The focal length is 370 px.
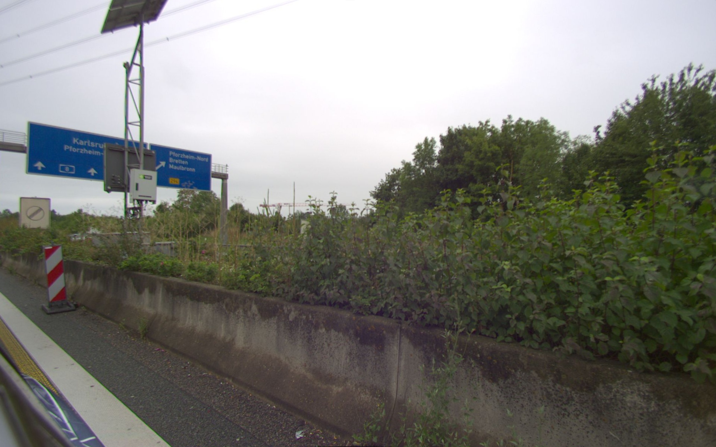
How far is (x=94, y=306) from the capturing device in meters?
6.63

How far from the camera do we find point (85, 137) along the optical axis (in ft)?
111

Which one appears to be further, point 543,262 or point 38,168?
point 38,168

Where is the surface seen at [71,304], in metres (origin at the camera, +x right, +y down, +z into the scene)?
(-5.34, 1.53, 7.07)

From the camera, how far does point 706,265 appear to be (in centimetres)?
182

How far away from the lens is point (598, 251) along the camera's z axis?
195 centimetres

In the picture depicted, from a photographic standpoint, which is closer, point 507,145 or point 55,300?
point 55,300

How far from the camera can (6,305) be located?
299 inches

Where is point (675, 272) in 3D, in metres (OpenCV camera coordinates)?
(1.60, 0.24, 1.84)

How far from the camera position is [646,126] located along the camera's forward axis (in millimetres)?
22160

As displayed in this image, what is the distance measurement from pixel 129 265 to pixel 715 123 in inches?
1095

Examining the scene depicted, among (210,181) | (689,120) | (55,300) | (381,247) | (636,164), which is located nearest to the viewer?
(381,247)

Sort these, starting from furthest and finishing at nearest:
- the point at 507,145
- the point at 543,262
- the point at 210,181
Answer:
the point at 210,181 → the point at 507,145 → the point at 543,262

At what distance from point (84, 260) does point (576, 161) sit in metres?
29.4

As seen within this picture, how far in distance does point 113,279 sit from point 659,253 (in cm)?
723

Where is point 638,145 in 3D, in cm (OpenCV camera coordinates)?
(1732, -453, 2248)

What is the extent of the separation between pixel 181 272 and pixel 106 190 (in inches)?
180

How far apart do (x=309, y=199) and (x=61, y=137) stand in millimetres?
38859

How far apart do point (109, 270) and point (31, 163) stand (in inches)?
1319

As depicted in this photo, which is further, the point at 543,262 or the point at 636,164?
the point at 636,164

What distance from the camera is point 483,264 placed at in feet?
10.5

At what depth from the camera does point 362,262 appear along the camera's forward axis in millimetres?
3513

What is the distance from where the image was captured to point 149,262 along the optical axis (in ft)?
19.0
